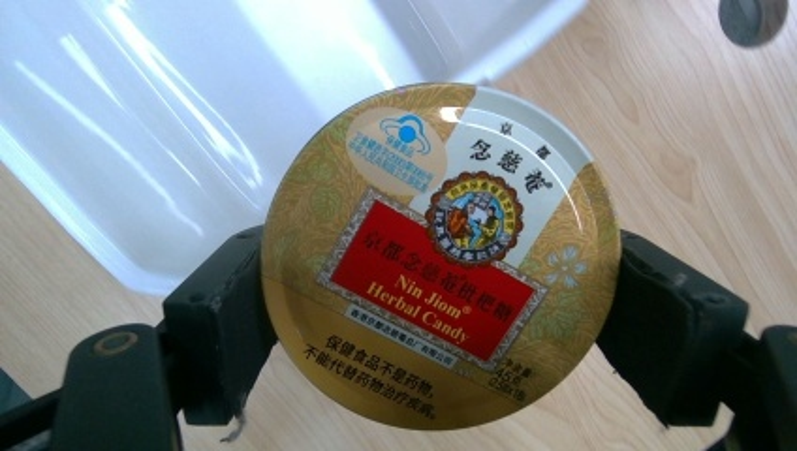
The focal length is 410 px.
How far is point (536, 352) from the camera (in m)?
0.08
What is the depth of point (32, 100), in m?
0.23
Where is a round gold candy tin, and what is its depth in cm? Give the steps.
Pixel: (440, 239)
Edge pixels: (262, 257), (619, 257)
Apparent size = 619 - 262 = 357 px
Actual size ≈ 6.8 cm
Depth = focal length · actual size / apparent size = 410 · 6.8 / 357 = 7.8 cm
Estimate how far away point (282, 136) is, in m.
0.24
